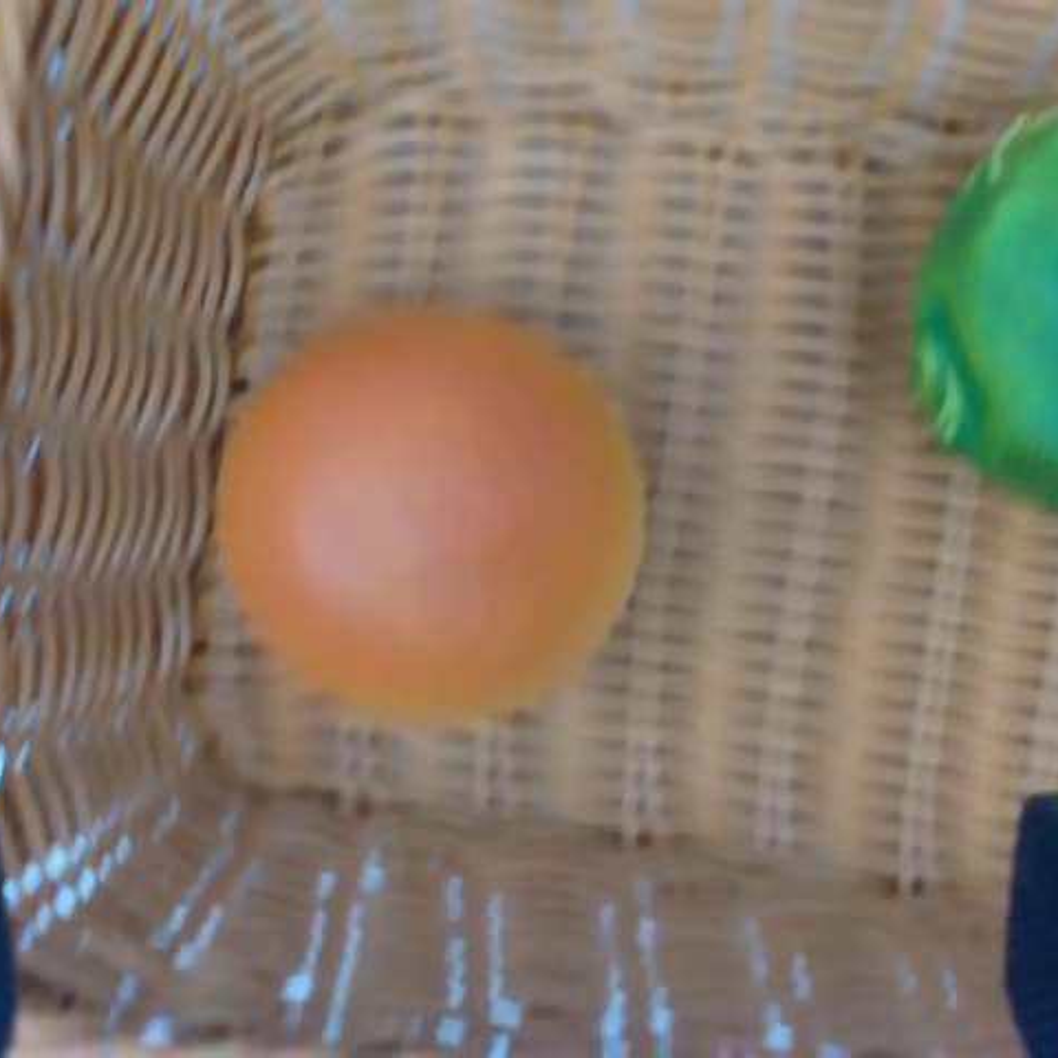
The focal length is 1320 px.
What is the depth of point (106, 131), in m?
0.198
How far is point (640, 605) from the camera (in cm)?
23.4
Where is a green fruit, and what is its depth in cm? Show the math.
Position in the image: (1054, 309)
Opposite edges: (1041, 115), (1041, 503)
Size in the image = 503 - 115 = 388 px
Actual size ≈ 5.6 cm
Depth = focal length * actual size / size in the image = 1320 * 5.6 / 388 = 19.1 cm
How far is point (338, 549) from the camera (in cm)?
18.6
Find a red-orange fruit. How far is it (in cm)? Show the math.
Position in the image: (430, 512)
Opposite edges: (265, 385), (592, 647)
Size in the image = sqrt((592 - 265)^2 + (647 - 385)^2) = 419 px
Actual size ≈ 6.2 cm
Depth = focal length * actual size / size in the image = 1320 * 6.2 / 419 = 19.5 cm
